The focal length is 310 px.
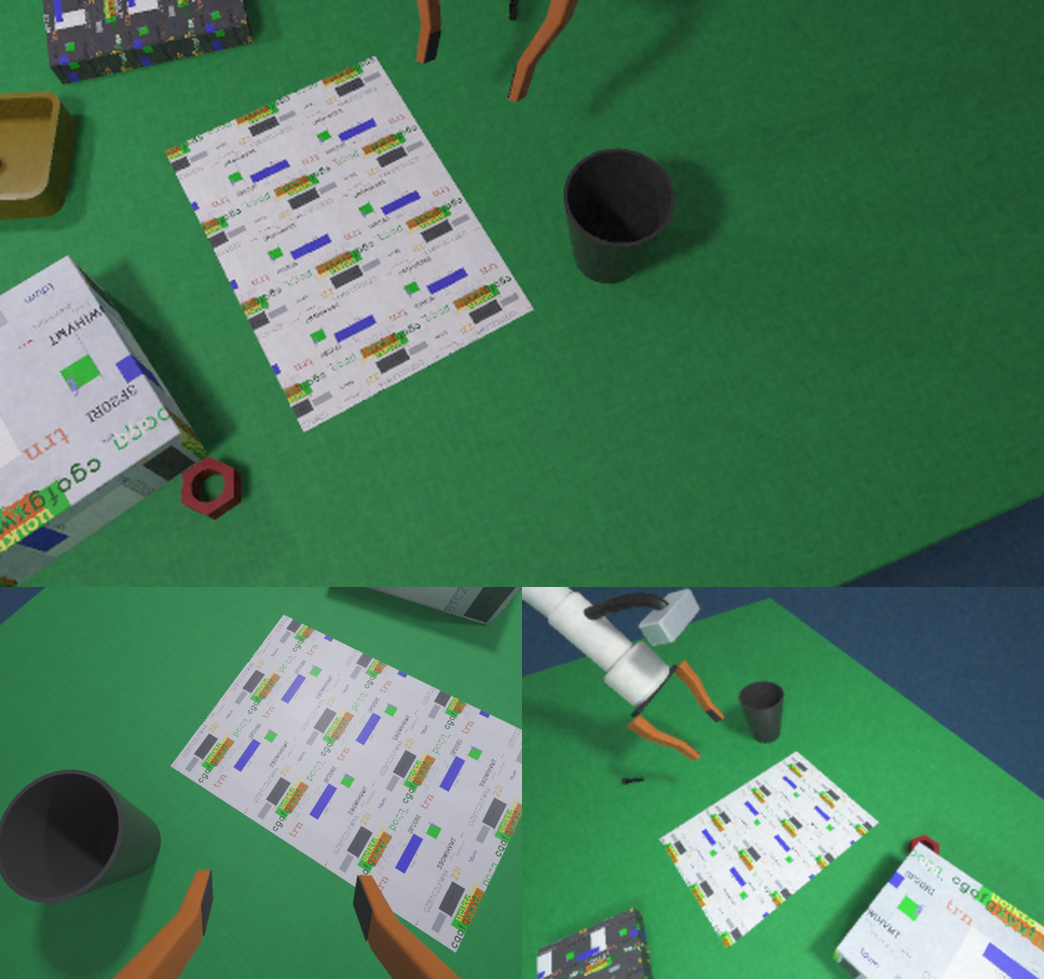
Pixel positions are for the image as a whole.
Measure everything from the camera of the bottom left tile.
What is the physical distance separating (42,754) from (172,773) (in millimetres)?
143

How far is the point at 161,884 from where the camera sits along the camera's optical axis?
0.283m

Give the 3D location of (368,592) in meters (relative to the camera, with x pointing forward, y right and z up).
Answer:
(0.351, 0.121, 0.213)

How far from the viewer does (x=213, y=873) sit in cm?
28.2

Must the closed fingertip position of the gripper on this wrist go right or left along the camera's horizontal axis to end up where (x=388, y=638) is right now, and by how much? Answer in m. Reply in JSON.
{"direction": "right", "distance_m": 0.124}

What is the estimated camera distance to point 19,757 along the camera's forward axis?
0.327 metres

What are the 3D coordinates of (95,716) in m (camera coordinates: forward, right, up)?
(0.334, -0.176, 0.071)

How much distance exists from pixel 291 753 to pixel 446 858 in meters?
0.165

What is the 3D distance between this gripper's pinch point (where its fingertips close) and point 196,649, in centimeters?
28.5

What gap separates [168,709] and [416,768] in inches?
9.98

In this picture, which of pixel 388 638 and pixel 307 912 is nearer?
pixel 307 912

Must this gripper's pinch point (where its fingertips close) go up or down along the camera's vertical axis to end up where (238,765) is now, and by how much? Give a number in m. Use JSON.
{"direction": "up", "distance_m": 0.072}

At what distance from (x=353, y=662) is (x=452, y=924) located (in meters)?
0.260

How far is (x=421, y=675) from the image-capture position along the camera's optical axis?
1.048 ft

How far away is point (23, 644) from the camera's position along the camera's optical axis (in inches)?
14.39

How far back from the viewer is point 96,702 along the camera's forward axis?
338mm

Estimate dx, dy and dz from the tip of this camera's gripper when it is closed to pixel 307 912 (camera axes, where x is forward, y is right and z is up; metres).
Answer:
(0.105, 0.028, -0.056)

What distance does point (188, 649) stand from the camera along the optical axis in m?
0.348

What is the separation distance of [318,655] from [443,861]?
0.770 feet

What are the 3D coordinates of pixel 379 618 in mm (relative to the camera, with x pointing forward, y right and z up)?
(341, 128, 178)

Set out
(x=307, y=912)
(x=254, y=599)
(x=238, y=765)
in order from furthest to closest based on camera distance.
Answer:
1. (x=254, y=599)
2. (x=238, y=765)
3. (x=307, y=912)

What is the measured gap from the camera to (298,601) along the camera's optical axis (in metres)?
0.354

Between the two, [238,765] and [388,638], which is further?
[388,638]

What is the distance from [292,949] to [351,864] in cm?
8.7

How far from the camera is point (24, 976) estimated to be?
0.271 metres

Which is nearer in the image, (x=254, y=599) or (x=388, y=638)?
(x=388, y=638)

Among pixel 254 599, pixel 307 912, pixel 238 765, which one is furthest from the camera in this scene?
pixel 254 599
